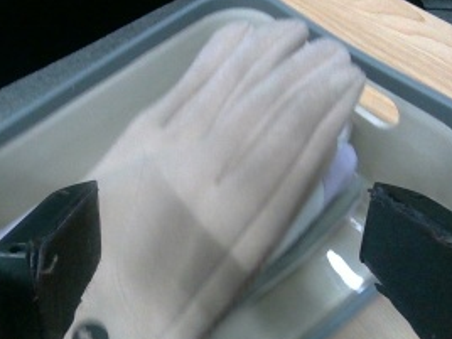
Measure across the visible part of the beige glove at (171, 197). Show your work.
Actual span ~ 8.2 cm
Opposite edges: (109, 150), (258, 264)
Apparent span = sqrt((258 - 109)**2 + (264 - 150)**2) = 188 px
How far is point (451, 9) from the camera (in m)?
1.13
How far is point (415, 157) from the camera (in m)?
0.20
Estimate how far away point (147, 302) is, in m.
0.14
